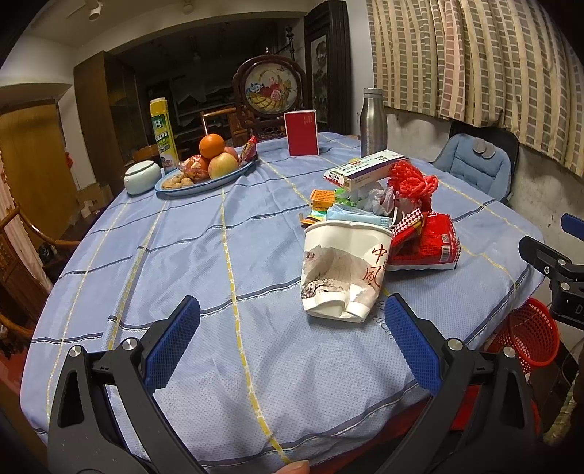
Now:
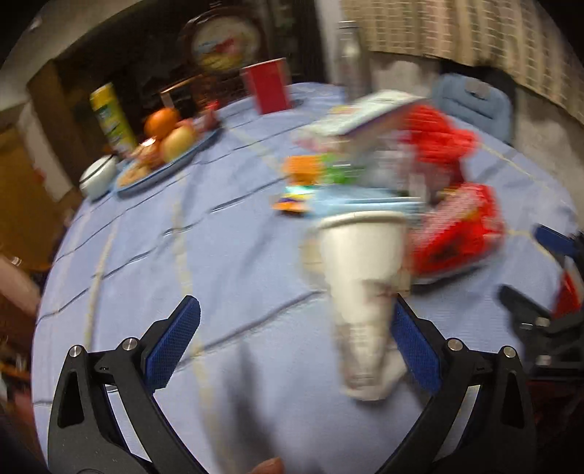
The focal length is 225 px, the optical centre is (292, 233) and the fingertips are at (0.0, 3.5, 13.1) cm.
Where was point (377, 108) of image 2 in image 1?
[374, 161]
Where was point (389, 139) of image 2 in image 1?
[383, 183]
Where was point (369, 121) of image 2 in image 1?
[366, 169]
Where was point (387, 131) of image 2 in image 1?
[383, 177]
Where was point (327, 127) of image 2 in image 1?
[338, 171]
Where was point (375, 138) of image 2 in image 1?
[374, 181]
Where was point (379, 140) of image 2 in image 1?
[377, 183]
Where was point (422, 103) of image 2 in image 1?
[404, 159]
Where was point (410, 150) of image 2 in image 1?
[394, 190]
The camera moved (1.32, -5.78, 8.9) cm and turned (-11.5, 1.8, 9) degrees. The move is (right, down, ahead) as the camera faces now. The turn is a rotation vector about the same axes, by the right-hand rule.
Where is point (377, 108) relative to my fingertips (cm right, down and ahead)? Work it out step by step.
Match in image 1: (374, 161)
Lens distortion: too large to triangulate
Estimated depth ~ 14.5 cm
Right of the camera ~ 6.6 cm
Down from the camera ~ -9.7 cm
From the fingertips = (right, down, depth) - fingertips = (6.6, -9.7, 14.5) - (0.0, 3.5, 13.1) = (6.6, -13.2, 1.4) cm
Between the fingers? no
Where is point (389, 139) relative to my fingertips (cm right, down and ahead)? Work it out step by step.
Match in image 1: (383, 183)
Lens distortion: too large to triangulate
Estimated depth ~ 14.6 cm
Right of the camera ~ 7.2 cm
Down from the camera ~ -7.0 cm
From the fingertips = (right, down, depth) - fingertips = (7.2, -7.0, 14.6) - (0.0, 3.5, 13.1) = (7.2, -10.5, 1.5) cm
Between the fingers? no
